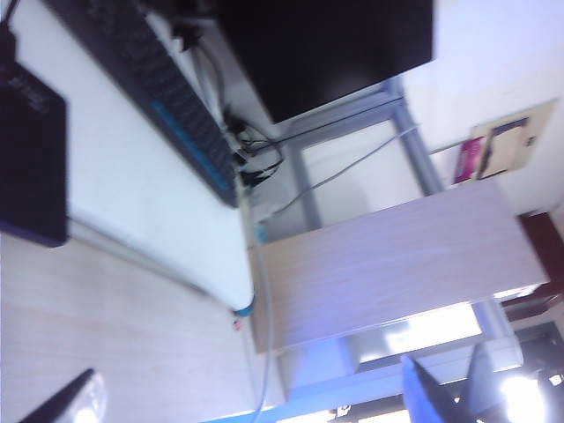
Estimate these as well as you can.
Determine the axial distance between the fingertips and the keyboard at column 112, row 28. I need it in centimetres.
About 35.0 centimetres.
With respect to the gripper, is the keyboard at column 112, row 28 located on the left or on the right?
Left.
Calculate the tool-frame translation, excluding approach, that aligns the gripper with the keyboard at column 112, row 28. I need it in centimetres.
16.1 centimetres left / 4.7 centimetres up.
